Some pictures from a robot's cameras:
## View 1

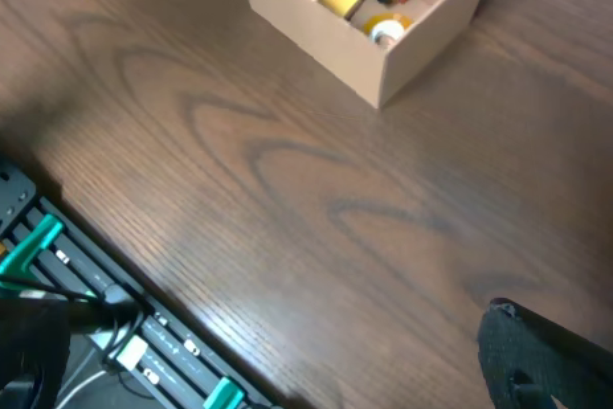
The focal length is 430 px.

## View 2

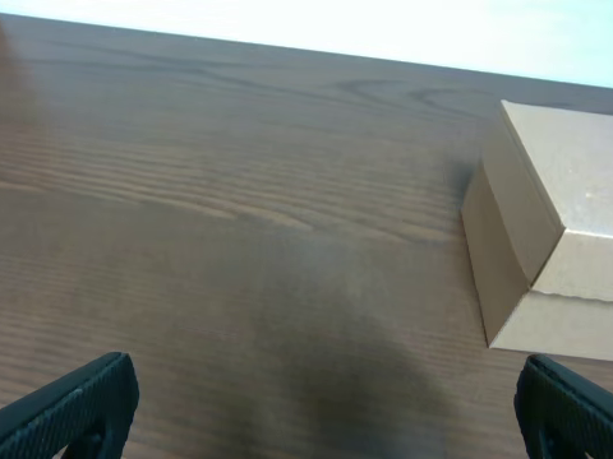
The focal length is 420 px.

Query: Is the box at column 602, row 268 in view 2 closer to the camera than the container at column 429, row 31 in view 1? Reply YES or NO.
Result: YES
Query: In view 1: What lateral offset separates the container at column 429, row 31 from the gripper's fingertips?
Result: 13.6 centimeters to the right
